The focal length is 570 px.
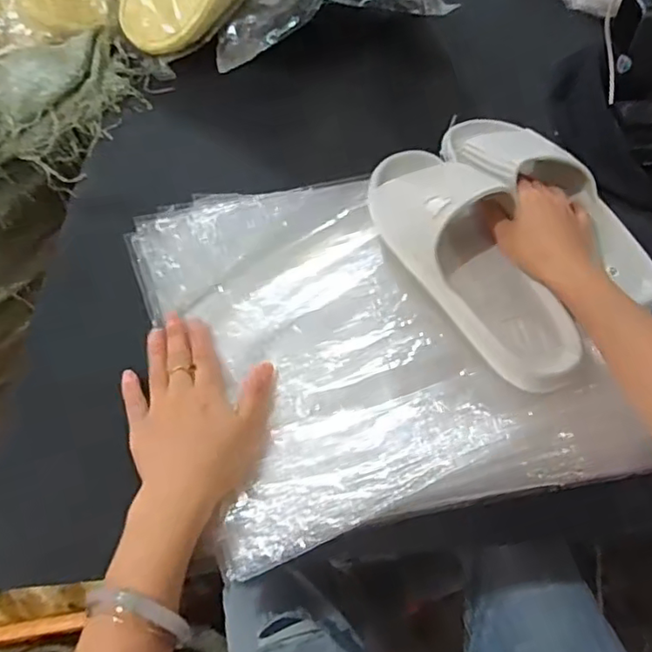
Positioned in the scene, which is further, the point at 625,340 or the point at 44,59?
the point at 44,59

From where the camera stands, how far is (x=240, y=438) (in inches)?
16.85

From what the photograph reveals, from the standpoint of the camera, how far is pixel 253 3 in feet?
2.18

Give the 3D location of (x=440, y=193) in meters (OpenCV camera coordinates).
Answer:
(0.102, -0.114, 0.474)

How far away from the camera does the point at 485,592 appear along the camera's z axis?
26.04 inches

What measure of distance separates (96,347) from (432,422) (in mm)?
351

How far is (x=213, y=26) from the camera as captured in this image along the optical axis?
0.68 meters

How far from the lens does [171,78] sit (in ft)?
2.28

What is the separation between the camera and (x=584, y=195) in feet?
1.71

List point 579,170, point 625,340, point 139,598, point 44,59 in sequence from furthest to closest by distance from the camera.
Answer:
1. point 44,59
2. point 579,170
3. point 625,340
4. point 139,598

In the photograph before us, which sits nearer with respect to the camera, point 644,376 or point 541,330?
point 644,376

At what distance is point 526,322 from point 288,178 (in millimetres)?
354

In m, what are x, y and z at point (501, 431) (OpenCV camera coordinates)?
(0.135, 0.080, 0.413)

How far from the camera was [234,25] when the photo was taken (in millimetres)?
661

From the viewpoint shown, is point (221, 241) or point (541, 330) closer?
point (541, 330)

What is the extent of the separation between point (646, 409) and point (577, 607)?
323 mm

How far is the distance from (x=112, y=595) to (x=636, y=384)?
36.5 cm

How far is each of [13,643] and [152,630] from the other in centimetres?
57.7

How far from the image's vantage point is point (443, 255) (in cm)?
47.0

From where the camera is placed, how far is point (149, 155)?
683mm

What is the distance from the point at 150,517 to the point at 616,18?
2.150ft

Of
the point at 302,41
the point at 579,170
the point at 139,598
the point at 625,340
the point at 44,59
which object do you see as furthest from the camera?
the point at 44,59

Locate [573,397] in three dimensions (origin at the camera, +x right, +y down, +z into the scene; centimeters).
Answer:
(19.9, 5.7, 42.6)
